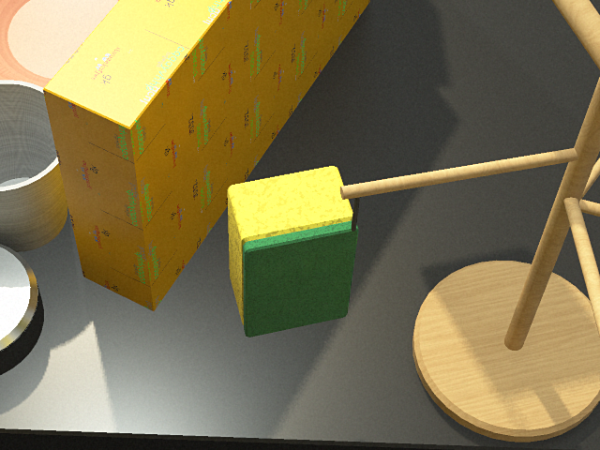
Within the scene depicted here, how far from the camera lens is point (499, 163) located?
579 mm

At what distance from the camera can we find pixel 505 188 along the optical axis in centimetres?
83.3

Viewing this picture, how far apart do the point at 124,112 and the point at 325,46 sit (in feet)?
0.915

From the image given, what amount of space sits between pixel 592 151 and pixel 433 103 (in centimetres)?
30.0

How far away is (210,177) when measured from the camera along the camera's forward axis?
0.760 metres

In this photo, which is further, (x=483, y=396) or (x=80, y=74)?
(x=483, y=396)

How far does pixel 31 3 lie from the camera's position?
2.976 ft

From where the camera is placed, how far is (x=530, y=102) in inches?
34.48

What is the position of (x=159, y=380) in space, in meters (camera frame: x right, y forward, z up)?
(-0.085, 0.744, -0.094)

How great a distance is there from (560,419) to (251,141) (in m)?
0.265

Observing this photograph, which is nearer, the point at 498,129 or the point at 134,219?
the point at 134,219

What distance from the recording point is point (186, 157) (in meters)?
0.706

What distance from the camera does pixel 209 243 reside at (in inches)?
31.50

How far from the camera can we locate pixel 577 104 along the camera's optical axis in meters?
0.876

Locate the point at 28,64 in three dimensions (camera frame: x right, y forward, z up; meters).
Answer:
(-0.194, 0.874, 0.115)

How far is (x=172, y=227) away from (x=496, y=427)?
0.741 feet

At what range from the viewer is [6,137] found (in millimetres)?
790

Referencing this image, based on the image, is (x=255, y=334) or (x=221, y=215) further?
(x=221, y=215)

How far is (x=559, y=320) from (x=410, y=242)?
11.0 cm

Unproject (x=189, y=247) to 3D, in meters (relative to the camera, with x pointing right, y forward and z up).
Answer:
(-0.070, 0.781, -0.015)

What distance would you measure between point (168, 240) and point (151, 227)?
1.46 inches

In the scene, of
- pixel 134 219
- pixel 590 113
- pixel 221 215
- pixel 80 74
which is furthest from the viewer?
pixel 221 215

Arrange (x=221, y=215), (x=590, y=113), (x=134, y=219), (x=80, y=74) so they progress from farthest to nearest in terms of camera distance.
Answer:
1. (x=221, y=215)
2. (x=134, y=219)
3. (x=80, y=74)
4. (x=590, y=113)
